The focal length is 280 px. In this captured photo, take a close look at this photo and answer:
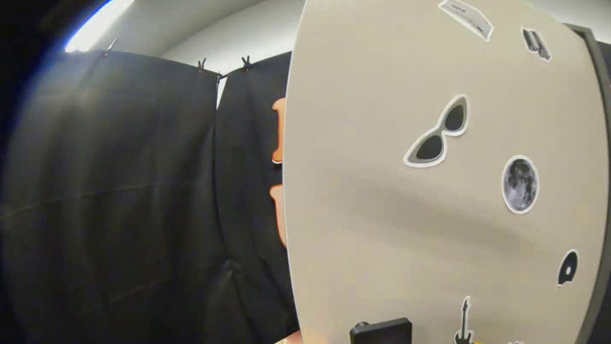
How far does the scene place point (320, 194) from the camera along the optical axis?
0.411ft

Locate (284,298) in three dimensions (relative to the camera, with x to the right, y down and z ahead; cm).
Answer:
(-9.8, 49.3, 89.8)

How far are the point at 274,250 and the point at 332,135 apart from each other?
0.873 meters

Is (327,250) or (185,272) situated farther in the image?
(185,272)

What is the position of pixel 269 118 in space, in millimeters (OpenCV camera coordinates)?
(-141, -224, 1019)

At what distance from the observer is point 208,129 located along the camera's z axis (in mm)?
1142

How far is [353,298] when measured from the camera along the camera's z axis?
0.122 metres

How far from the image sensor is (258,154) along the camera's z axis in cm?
102.4

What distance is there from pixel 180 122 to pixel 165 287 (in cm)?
70.0

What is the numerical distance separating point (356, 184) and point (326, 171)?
0.016 metres

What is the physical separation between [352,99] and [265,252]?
3.003 ft

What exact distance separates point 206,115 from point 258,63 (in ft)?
1.063

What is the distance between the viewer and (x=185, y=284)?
91.9 centimetres

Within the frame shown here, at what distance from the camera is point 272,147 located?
0.987 m

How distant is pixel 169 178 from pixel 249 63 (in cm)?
67.7

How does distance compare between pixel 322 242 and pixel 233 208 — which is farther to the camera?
pixel 233 208

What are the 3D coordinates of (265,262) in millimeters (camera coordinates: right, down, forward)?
(-159, 356, 959)

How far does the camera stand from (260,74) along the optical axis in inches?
44.16

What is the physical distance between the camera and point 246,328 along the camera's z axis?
97.3 centimetres

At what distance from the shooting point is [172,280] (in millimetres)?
893
